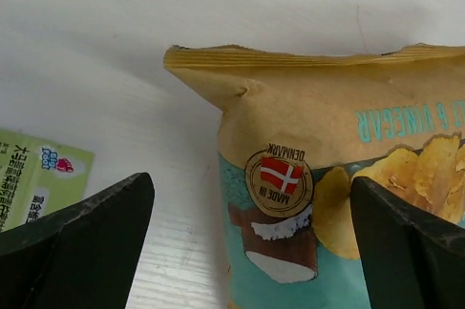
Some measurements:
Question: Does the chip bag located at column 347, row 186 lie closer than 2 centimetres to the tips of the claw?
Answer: no

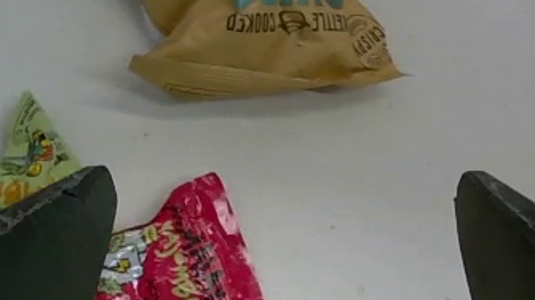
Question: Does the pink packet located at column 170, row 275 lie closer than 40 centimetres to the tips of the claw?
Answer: yes

